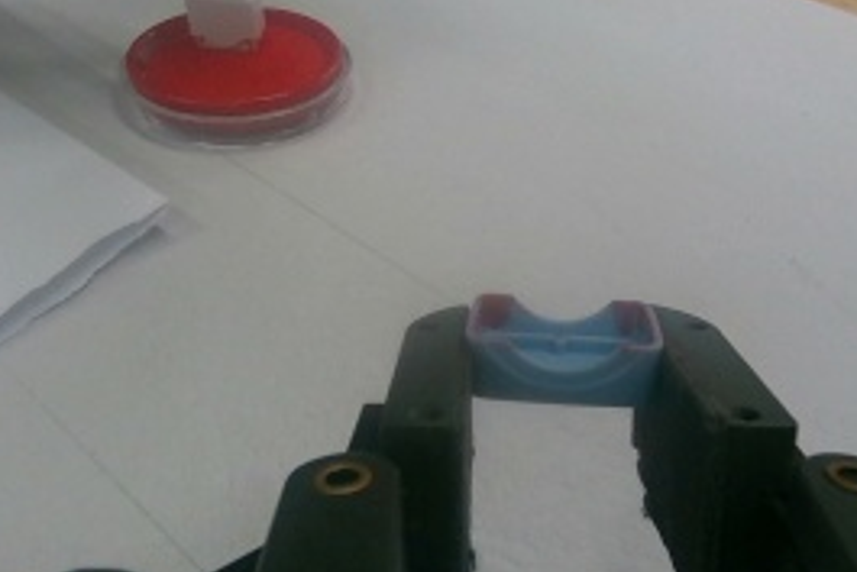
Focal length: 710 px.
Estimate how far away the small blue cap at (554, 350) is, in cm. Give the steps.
Real span ≈ 2.3 cm
Opposite edges: (469, 346), (656, 356)
Span in the image = √((656 - 469)² + (356 - 346)²) = 187 px
Depth = focal length · real span / span in the image = 710 · 2.3 / 187 = 8.7 cm
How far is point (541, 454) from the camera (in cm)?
16.6
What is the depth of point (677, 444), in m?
0.080
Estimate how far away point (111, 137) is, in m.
0.237
